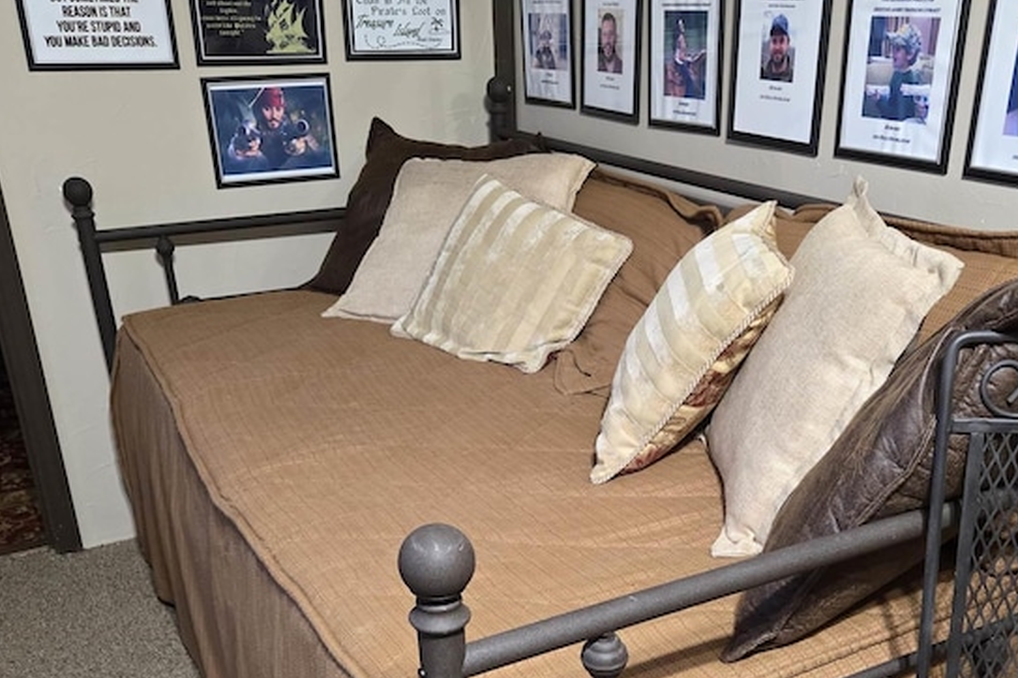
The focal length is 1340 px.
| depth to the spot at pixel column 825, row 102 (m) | 2.0 |
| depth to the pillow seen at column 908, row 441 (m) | 1.3 |
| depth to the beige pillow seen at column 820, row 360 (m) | 1.6 |
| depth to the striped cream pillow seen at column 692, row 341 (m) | 1.7 |
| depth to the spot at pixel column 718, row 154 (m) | 2.3 |
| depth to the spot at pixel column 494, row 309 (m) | 2.3 |
